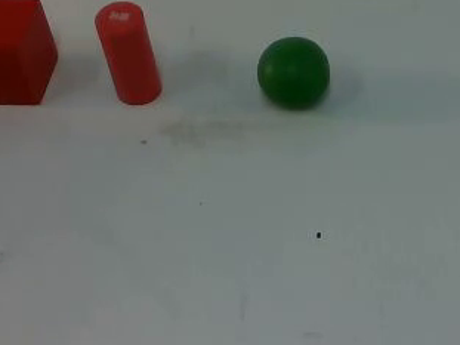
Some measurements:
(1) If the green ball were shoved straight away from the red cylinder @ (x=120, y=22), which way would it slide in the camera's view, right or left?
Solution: Right.
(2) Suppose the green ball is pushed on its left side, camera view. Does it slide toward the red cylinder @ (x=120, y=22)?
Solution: No.
